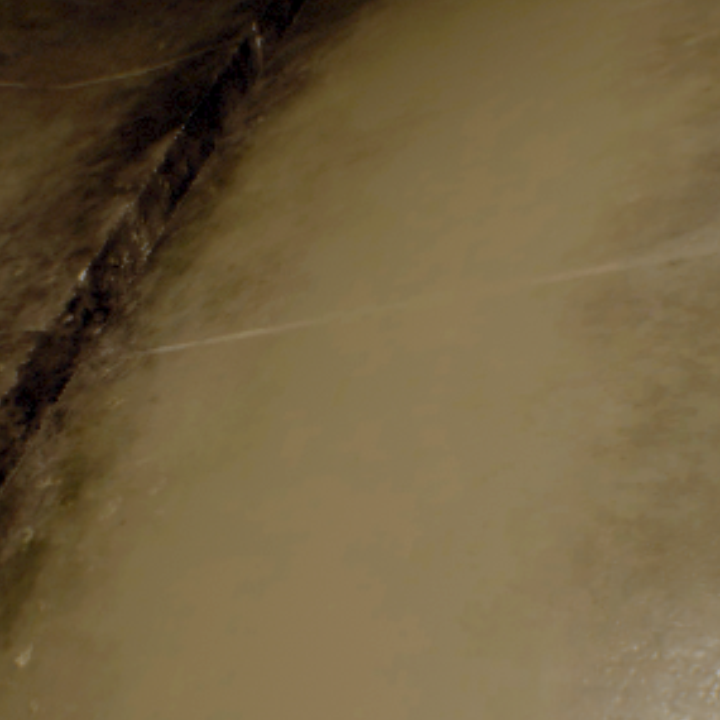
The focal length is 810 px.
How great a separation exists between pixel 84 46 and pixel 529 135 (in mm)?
2069

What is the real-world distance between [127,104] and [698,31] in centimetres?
164

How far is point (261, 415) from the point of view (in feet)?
4.40

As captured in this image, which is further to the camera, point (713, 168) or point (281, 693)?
point (713, 168)

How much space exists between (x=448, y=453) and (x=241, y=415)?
419mm

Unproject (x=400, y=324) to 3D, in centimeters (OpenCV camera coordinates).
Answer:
(6, -6, 135)

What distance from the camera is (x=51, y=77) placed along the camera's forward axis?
2.84 metres

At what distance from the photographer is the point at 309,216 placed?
5.79 ft

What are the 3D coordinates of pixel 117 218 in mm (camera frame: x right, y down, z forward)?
(-591, -338, 1934)

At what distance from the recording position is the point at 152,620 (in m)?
1.12

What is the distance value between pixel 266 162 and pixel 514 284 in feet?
3.24

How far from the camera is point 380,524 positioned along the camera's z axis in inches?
41.9

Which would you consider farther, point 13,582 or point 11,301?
point 11,301

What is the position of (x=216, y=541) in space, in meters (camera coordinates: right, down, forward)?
(-0.22, 0.27, 1.18)

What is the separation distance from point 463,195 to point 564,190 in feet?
0.66

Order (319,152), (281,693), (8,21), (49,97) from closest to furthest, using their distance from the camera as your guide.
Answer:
(281,693) < (319,152) < (49,97) < (8,21)

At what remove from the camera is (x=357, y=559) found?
104cm

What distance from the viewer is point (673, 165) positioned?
4.37 ft

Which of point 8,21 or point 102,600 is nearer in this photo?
point 102,600

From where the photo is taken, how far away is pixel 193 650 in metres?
1.05

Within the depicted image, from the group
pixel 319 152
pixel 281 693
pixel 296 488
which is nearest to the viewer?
pixel 281 693

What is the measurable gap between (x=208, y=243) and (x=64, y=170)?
70 centimetres

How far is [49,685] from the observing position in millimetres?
1114
